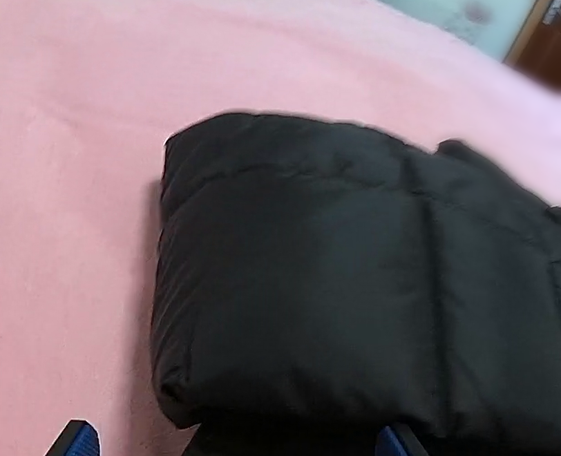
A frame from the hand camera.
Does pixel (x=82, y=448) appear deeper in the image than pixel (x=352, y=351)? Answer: no
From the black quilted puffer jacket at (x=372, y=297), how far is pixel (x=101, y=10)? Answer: 57cm
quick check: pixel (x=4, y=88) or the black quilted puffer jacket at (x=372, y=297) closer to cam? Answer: the black quilted puffer jacket at (x=372, y=297)
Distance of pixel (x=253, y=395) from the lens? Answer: 12cm
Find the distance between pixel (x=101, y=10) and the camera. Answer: 51cm
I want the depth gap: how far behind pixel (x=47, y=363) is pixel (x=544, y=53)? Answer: 206cm
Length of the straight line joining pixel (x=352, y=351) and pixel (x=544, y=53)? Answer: 298cm
